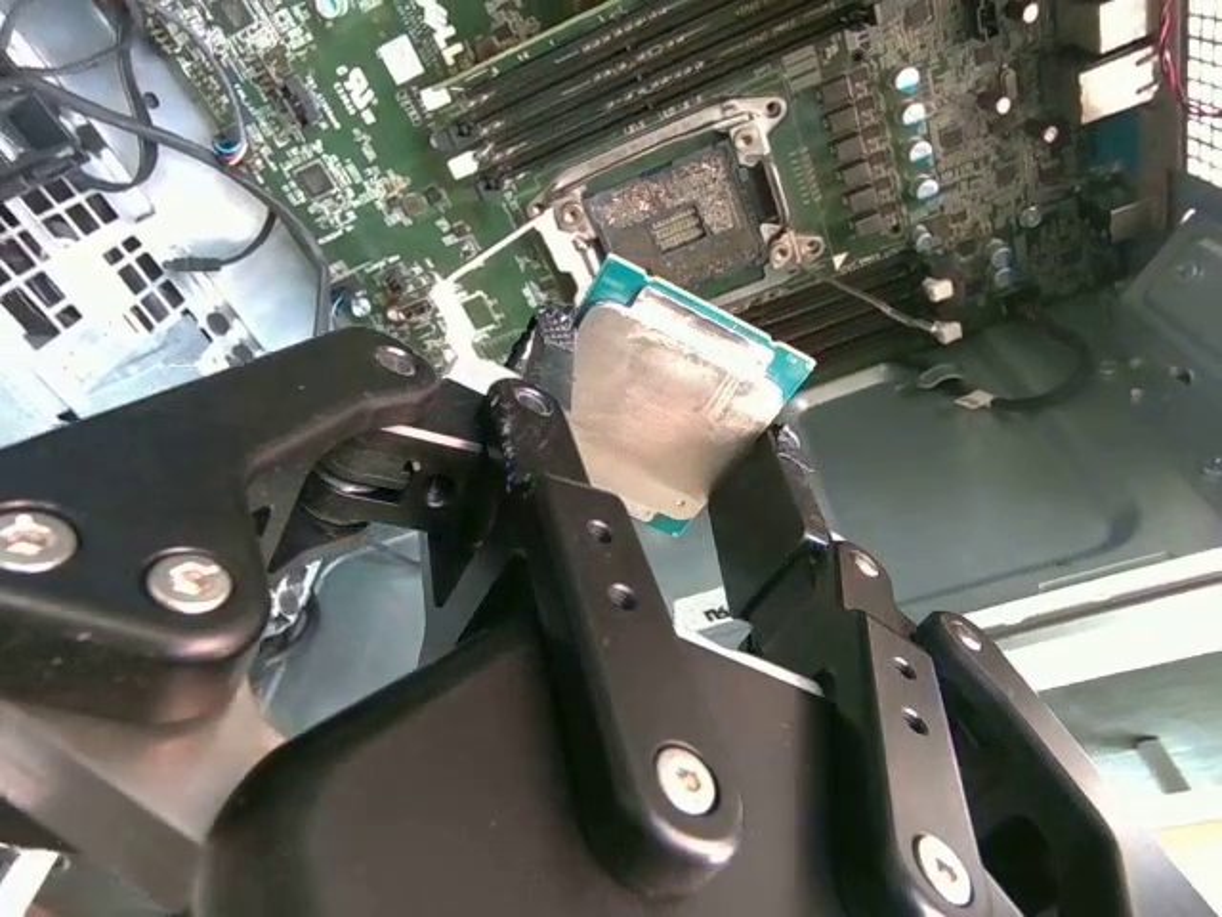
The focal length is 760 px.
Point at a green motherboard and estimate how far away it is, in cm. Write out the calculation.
Pixel: (749, 148)
Edge pixels: (260, 181), (1096, 181)
Size in the image = 1096 - 260 = 836 px
True size ≈ 31.8 cm
Depth = focal length × true size / size in the image = 760 × 31.8 / 836 = 28.9 cm
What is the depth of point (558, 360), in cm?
12.8
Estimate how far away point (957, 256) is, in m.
0.302
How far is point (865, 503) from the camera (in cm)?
28.0
